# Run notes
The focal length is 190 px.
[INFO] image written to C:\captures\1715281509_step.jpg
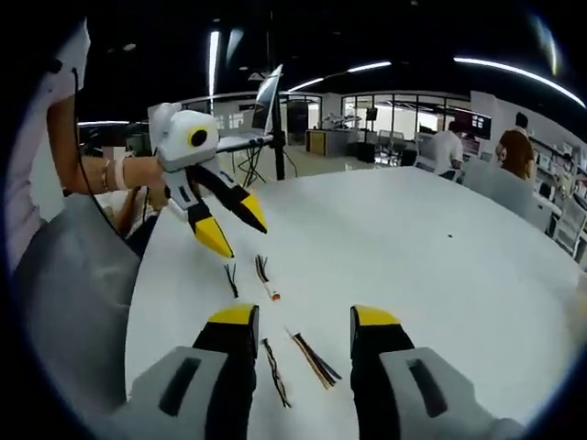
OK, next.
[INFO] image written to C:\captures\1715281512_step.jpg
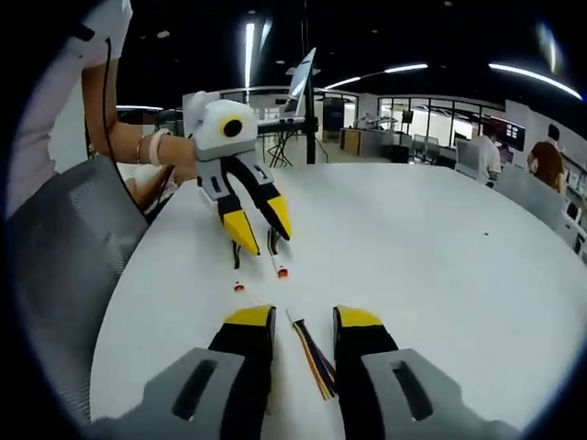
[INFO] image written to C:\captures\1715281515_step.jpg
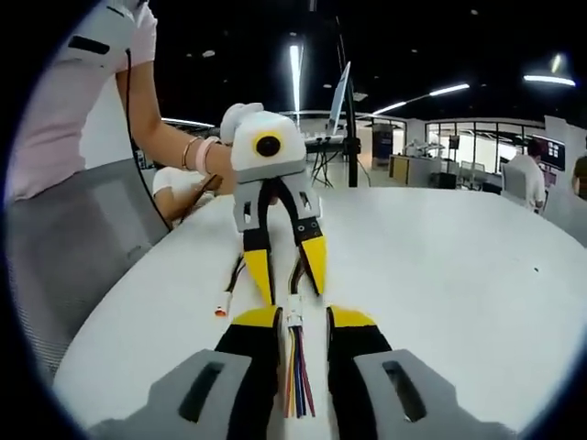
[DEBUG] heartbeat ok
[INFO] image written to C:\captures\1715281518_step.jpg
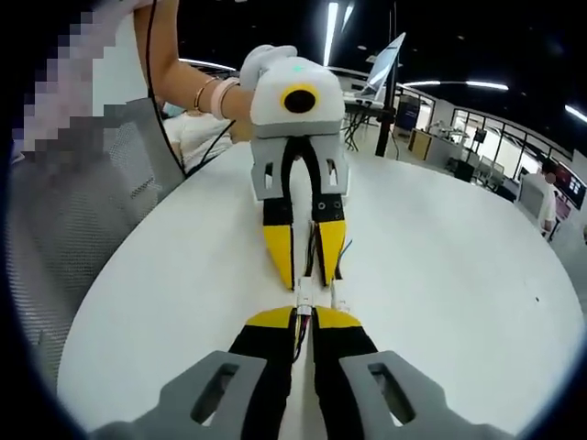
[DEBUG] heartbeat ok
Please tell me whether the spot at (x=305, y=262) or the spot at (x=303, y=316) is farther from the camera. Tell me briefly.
I'd go with the spot at (x=305, y=262).
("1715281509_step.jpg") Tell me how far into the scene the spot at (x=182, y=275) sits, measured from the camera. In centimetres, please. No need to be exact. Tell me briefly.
About 25 cm.
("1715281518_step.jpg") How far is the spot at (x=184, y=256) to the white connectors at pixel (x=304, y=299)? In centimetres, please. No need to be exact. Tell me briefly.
Approximately 12 cm.
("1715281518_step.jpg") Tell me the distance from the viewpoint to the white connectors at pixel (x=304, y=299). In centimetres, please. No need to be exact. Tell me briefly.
It's roughly 13 cm from the lens.
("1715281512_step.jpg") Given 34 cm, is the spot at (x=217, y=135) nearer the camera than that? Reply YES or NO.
YES
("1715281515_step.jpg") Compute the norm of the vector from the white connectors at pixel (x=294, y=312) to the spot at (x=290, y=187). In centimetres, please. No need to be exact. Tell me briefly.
It comes to 12 cm.
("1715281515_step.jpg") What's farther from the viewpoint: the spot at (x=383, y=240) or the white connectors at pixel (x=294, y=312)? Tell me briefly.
That would be the spot at (x=383, y=240).
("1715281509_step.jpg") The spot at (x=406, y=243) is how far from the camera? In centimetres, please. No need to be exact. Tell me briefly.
That's 32 cm.
